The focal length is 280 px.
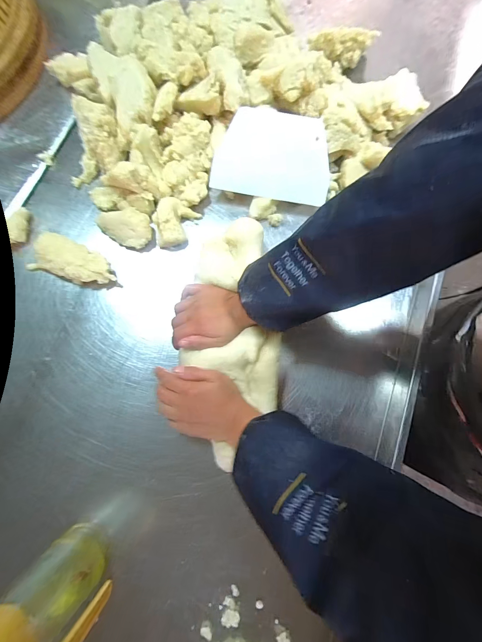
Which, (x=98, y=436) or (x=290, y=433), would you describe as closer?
(x=290, y=433)

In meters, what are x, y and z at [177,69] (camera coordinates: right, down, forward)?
(-0.105, -0.419, 0.473)

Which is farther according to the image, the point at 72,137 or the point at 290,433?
the point at 72,137

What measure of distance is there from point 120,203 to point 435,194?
446mm

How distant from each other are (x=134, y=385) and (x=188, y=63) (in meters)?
0.527

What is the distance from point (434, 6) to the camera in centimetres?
59.6

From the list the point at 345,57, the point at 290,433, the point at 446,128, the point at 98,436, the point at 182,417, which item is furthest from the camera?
the point at 345,57

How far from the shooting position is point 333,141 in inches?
18.22

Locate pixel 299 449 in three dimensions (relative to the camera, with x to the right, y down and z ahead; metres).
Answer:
(0.055, 0.121, 0.268)

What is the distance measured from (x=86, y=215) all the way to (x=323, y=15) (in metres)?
0.649

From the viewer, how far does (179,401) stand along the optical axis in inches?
14.51

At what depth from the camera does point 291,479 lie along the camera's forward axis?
0.823 feet

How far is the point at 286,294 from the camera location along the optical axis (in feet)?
0.995

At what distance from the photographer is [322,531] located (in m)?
0.221

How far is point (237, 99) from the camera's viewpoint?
45.2 centimetres

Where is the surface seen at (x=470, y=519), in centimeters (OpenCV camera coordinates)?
(16.5, 14.3, 20.5)

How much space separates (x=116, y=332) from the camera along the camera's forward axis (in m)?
0.451

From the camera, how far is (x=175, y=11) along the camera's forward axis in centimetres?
55.8

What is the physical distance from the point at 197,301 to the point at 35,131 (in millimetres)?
483

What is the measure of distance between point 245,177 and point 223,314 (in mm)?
287

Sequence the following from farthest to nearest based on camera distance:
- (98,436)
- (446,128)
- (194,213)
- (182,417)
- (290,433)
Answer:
(194,213) > (98,436) > (182,417) > (290,433) > (446,128)

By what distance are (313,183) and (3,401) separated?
625 millimetres

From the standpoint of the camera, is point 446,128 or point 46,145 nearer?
point 446,128
